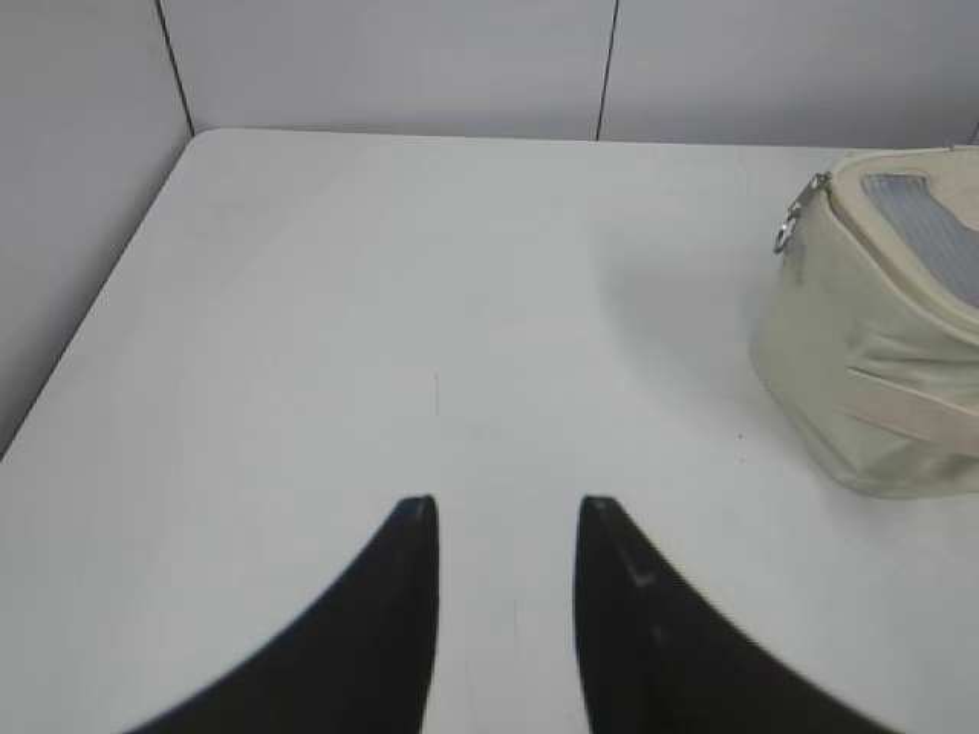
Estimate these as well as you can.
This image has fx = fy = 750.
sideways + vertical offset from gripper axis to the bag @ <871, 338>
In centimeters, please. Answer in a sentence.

To line the gripper up with the bag @ <871, 338> in its own frame, it should move 18.7cm right and 5.9cm down.

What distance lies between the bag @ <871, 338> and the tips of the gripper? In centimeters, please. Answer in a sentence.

Right now, the bag @ <871, 338> is 32.5cm from the gripper tips.

